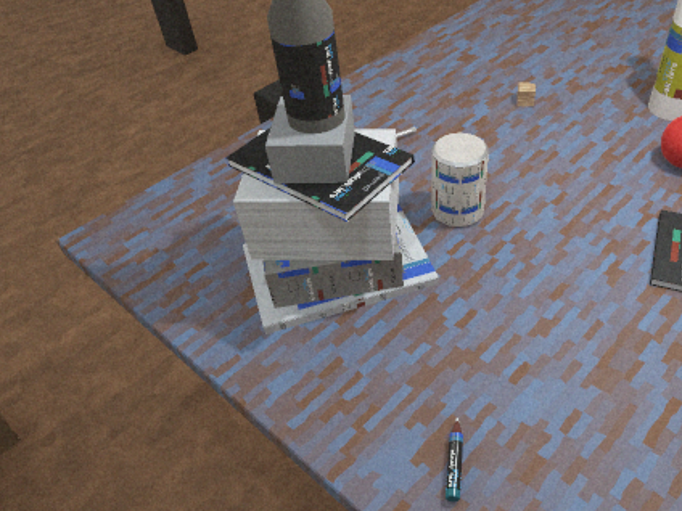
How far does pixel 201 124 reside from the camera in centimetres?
278.6

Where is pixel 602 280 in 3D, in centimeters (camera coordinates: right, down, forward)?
(33.1, 3.1, 74.2)

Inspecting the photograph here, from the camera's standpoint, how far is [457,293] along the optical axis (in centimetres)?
75.5

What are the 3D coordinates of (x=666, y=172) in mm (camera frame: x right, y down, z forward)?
(490, -126, 876)

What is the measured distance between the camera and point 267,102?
217.9 centimetres

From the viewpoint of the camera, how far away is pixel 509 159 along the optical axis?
93.8 cm

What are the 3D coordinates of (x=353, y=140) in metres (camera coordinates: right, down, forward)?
(0.015, -0.130, 0.700)

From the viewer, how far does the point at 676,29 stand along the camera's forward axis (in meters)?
0.89

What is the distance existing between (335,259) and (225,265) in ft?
0.63

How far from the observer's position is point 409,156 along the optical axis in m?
0.68

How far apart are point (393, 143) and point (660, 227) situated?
0.38m

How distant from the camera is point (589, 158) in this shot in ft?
3.02

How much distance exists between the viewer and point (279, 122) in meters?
0.66

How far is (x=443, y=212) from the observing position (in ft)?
2.73
